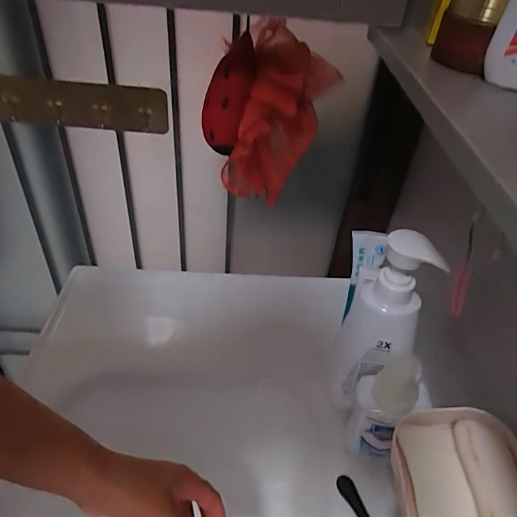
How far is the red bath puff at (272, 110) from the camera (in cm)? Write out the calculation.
Edges: (297, 38), (224, 187)
Actual span ≈ 19.4 cm
Span in the image = √((297 - 224)² + (187 - 38)²) = 166 px
Focal length ≈ 420 px
Distance = focal length × actual span / span in the image = 420 × 19.4 / 166 = 49.1 cm
